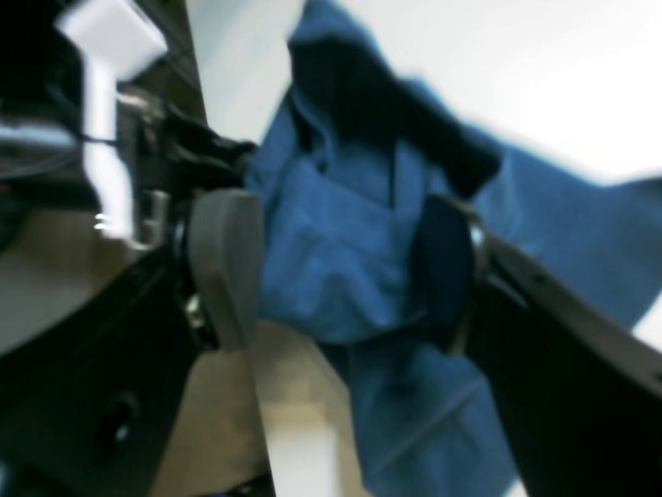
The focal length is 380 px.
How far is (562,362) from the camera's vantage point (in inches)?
2.45

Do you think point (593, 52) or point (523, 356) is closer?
point (523, 356)

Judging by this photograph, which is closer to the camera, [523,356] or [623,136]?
[523,356]

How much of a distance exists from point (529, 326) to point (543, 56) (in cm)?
22.3

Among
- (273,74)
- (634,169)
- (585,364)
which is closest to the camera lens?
(585,364)

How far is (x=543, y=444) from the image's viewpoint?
0.219 ft

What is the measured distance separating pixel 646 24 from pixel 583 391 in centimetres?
25.7

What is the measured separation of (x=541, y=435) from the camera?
0.067 metres

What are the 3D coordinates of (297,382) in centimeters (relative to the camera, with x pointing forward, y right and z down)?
(22.8, -2.0, 8.1)

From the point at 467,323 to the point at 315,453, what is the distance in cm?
16.5

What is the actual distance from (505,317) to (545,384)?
0.048 feet

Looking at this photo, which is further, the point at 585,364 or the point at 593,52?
the point at 593,52

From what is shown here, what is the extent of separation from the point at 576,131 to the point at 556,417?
19.5cm

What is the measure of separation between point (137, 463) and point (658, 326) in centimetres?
21.2

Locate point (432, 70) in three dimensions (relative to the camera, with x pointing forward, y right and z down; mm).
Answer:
(250, 67, -118)

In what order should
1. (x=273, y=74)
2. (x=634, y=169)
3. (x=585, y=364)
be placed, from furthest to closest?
(x=273, y=74) > (x=634, y=169) > (x=585, y=364)

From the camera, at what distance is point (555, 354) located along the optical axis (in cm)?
6.3

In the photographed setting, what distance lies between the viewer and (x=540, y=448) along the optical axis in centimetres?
6.8

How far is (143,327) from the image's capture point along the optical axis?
7.2cm

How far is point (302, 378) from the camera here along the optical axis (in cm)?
22.7

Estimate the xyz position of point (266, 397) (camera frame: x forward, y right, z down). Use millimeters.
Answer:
(233, -39, 92)

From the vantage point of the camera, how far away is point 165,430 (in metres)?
0.079

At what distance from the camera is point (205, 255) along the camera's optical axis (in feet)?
0.273
